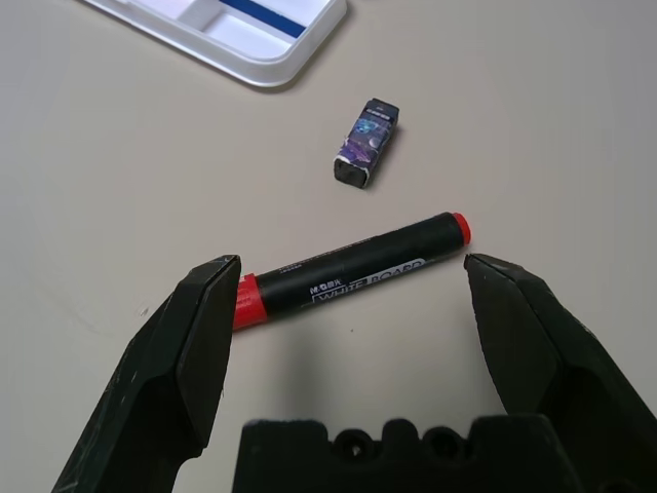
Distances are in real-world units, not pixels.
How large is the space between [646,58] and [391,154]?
0.546 feet

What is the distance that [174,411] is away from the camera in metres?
0.078

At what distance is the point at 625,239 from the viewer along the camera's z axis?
186 mm

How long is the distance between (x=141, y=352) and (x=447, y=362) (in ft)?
0.404

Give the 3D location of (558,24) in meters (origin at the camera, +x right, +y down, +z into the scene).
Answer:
(0.140, -0.131, 0.235)

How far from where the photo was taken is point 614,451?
67 millimetres

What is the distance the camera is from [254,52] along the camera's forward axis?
21.5 cm

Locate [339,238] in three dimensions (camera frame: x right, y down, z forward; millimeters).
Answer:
(8, -3, 180)

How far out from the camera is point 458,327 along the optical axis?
0.168 metres

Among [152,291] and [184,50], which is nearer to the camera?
[152,291]

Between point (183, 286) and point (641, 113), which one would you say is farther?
point (641, 113)

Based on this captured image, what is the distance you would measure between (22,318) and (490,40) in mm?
271

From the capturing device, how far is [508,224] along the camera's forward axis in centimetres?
18.6

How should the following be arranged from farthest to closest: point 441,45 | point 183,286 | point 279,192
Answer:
point 441,45 → point 279,192 → point 183,286

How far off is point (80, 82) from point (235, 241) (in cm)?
11.8

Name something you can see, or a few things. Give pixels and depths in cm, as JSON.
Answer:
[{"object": "marker", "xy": [350, 271], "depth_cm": 16.1}, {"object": "block", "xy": [365, 143], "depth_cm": 18.8}]

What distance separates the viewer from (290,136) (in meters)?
0.199

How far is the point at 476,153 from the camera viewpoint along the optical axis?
20.0cm
